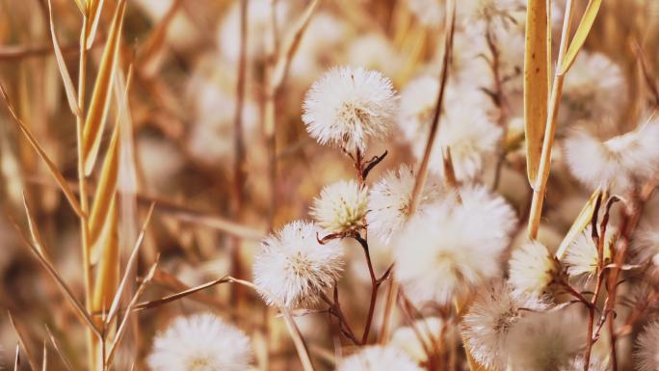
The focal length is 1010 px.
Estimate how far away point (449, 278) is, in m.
0.185
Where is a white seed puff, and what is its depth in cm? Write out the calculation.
Position in the image: (350, 108)
Edge pixels: (303, 120), (396, 95)
Size in the image = √((396 − 303)² + (120 − 95)²) = 96 px
Actual size ≈ 2.0 cm
Distance = focal length × actual size / size in the image = 1010 × 2.0 / 96 = 21.0 cm
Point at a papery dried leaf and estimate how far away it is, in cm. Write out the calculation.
Position in the image: (579, 224)
Edge pixels: (557, 257), (600, 191)
Size in the image = √((600 − 557)² + (257 − 191)²) = 79 px
Actual size ≈ 1.6 cm
Distance = focal length × actual size / size in the image = 1010 × 1.6 / 79 = 20.5 cm
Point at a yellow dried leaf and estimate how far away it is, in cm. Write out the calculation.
Position in the image: (104, 192)
Edge pixels: (92, 263), (118, 122)
Size in the image = √((118 − 92)² + (263 − 122)²) = 143 px
Actual size ≈ 3.3 cm
Distance = focal length × actual size / size in the image = 1010 × 3.3 / 143 = 23.3 cm
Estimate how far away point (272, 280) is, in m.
0.202
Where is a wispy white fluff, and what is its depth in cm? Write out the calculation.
Position in the image: (453, 246)
Edge pixels: (403, 287), (505, 202)
Size in the image = √((505 − 403)² + (287 − 202)²) = 133 px
Actual size ≈ 2.4 cm
Distance = focal length × actual size / size in the image = 1010 × 2.4 / 133 = 18.2 cm
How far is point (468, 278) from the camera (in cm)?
18.5
